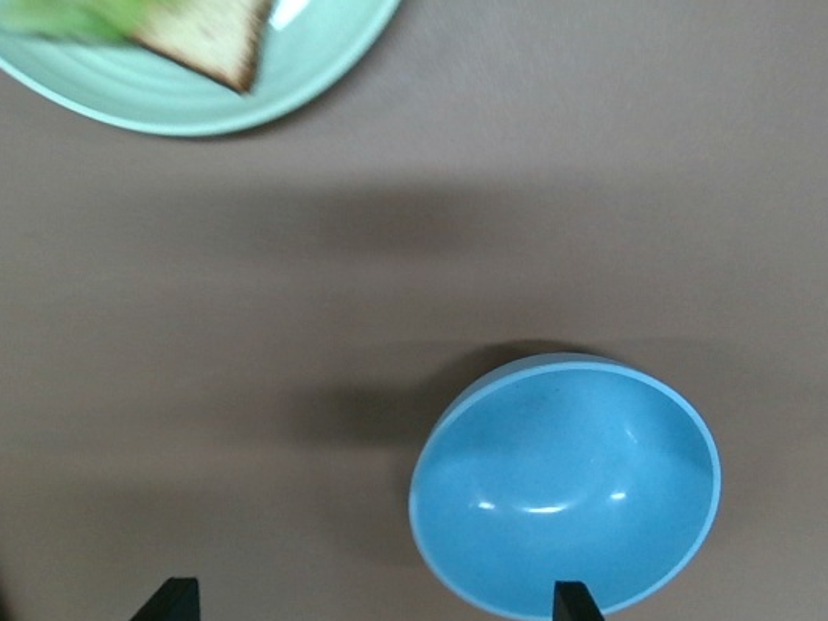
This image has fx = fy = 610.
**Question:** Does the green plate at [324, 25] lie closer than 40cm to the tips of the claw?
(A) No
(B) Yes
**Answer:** (B) Yes

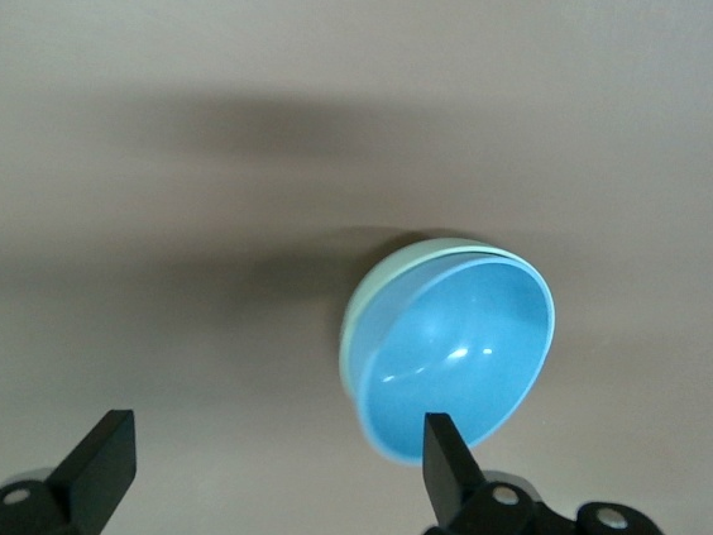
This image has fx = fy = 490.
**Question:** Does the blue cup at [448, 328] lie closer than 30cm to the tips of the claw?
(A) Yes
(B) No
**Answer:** (A) Yes

